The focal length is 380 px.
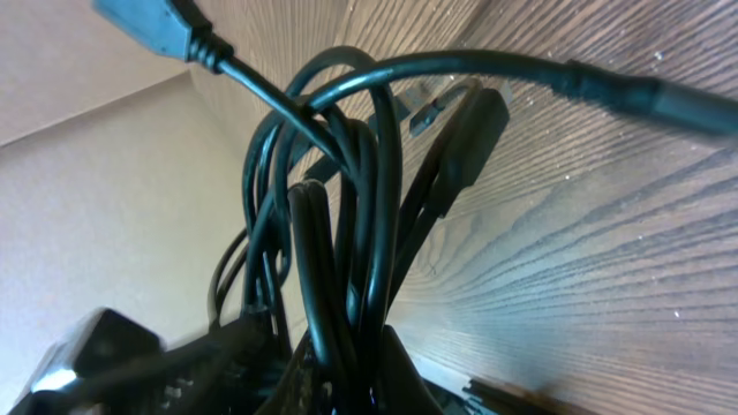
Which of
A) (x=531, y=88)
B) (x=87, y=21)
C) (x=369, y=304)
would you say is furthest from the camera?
(x=87, y=21)

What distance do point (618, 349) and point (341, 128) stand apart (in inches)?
8.99

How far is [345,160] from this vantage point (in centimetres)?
10.1

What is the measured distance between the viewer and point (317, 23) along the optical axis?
28.5 cm

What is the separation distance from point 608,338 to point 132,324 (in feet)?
0.92

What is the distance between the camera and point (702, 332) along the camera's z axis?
0.17 m

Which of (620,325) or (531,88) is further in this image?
(620,325)

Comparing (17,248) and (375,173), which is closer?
(375,173)

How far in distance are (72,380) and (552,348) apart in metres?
0.30

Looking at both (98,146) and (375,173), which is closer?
(375,173)

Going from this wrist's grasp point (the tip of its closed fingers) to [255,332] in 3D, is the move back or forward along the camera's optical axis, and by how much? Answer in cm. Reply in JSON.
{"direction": "forward", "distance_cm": 4.7}

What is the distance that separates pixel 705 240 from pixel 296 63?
32.4 centimetres

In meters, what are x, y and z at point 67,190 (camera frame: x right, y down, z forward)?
(-0.643, -0.032, 0.797)

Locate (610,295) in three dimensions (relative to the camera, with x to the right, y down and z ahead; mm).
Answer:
(135, 50, 205)

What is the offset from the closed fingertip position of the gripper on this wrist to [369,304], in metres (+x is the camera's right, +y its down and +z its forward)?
(0.001, -0.012, -0.010)

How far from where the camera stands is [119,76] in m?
0.74

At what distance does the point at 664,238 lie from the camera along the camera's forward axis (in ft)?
0.53

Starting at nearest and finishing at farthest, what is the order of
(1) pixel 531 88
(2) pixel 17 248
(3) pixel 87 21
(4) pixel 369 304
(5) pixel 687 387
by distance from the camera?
(4) pixel 369 304 < (1) pixel 531 88 < (5) pixel 687 387 < (3) pixel 87 21 < (2) pixel 17 248

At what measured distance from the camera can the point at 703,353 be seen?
17.9 centimetres

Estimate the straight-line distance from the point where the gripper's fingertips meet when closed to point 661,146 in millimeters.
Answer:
134

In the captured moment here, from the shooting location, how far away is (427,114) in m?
0.23

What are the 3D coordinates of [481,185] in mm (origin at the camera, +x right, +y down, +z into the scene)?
(74, -13, 240)

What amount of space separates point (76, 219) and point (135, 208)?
11.3 cm

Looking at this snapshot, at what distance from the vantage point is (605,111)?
0.15 metres

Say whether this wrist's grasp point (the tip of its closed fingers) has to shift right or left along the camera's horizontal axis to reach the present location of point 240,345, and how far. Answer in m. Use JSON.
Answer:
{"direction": "left", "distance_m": 0.047}

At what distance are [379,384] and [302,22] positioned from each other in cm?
30.3

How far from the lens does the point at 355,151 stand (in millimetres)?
99
